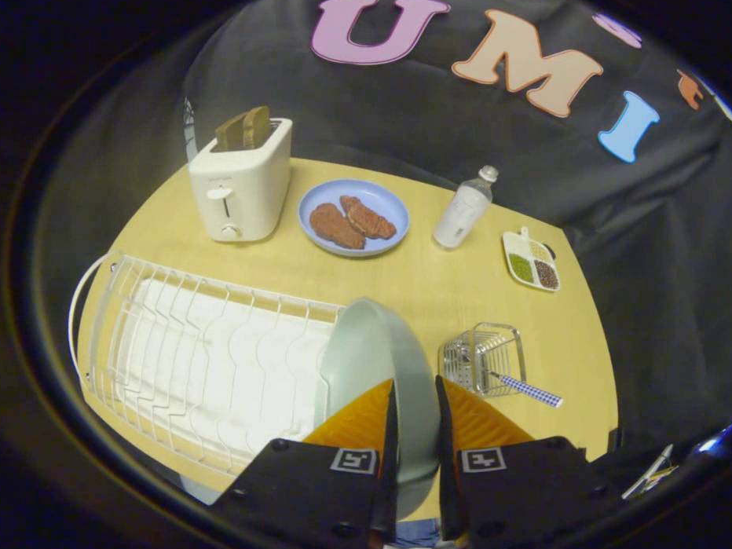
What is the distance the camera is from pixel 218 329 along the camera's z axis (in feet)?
1.050

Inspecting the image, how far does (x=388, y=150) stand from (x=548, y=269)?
1.942ft

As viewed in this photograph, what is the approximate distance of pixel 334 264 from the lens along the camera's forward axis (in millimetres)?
435

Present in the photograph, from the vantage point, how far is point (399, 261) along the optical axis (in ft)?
1.507

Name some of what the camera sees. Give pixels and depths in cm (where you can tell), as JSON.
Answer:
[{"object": "small water bottle", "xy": [464, 209]}, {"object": "wooden table", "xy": [415, 287], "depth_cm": 43.1}, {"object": "white wire dish rack", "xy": [203, 366]}, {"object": "small wire basket", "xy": [480, 356]}, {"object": "pale green plate", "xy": [368, 358]}, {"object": "blue plate", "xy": [354, 217], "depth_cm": 48.0}]

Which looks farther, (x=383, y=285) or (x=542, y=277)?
(x=542, y=277)

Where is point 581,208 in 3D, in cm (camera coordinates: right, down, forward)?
(71.2, -27.5, 61.9)

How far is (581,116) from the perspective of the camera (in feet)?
1.259

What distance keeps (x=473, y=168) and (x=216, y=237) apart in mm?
704

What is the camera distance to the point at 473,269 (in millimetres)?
480

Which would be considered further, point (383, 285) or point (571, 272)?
point (571, 272)

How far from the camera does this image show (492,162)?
0.627 meters

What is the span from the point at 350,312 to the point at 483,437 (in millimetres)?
166

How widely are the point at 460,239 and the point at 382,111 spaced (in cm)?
48.2

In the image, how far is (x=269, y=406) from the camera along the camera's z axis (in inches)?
10.75

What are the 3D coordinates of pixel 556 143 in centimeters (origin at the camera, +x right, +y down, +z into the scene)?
(51.4, -45.3, 49.3)

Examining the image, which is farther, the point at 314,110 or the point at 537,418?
the point at 314,110

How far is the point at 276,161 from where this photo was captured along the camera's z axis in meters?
0.371
